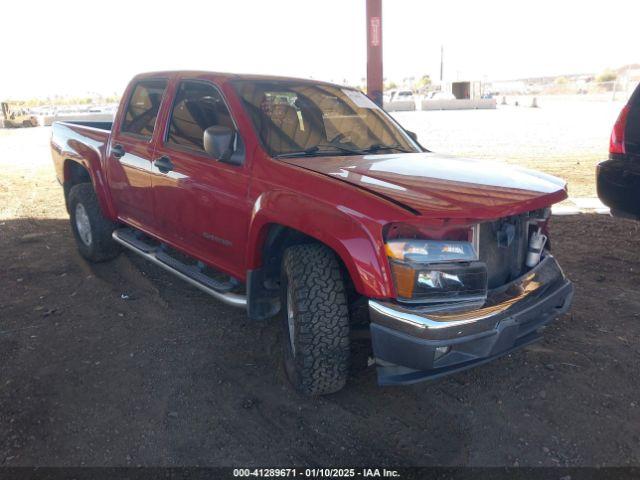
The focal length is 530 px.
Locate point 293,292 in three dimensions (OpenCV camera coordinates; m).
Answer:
(-0.14, 0.28, 2.84)

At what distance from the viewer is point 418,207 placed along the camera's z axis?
2.46 m

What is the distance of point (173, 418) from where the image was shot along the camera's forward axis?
2.87 meters

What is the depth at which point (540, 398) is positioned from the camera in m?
3.00

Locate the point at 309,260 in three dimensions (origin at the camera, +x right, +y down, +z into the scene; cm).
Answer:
(-6, 11, 283)

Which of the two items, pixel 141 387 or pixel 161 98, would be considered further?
pixel 161 98

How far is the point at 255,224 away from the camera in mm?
3117

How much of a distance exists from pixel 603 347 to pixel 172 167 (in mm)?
3196

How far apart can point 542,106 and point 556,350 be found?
125ft

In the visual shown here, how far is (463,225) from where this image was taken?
2.51m

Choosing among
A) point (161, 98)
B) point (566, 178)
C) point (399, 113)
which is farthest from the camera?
point (399, 113)

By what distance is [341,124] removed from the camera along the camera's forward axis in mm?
3928

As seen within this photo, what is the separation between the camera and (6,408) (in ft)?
9.69

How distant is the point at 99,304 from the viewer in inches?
172

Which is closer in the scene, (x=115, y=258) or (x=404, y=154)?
(x=404, y=154)

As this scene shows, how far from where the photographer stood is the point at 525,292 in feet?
9.16

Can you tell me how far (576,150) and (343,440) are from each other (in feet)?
40.8

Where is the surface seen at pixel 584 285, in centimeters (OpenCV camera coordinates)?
(227, 39, 457)

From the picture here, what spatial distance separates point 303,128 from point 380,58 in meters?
10.4

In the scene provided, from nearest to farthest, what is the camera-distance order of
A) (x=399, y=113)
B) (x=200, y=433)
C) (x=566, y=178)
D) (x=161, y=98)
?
(x=200, y=433)
(x=161, y=98)
(x=566, y=178)
(x=399, y=113)

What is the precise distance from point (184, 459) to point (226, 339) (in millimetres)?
1248

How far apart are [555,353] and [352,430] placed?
1555mm

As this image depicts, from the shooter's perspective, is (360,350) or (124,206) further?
(124,206)
